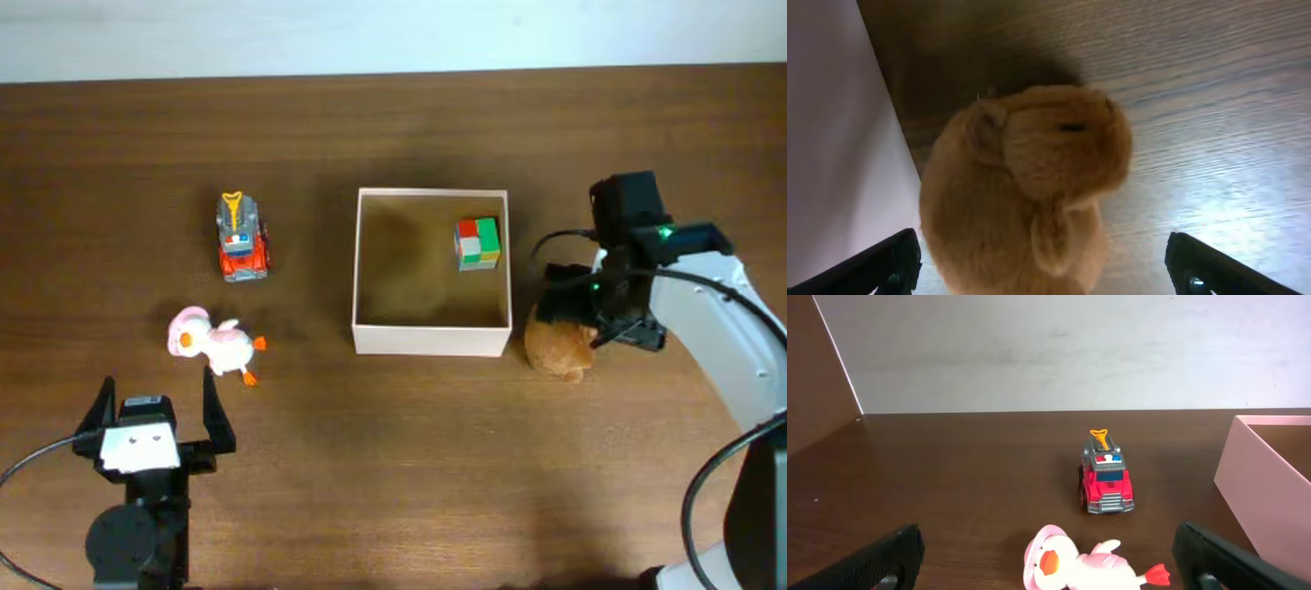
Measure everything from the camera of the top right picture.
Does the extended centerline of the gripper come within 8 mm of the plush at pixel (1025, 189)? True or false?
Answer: false
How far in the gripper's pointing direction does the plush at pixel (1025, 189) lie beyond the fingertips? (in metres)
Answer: Around 0.011 m forward.
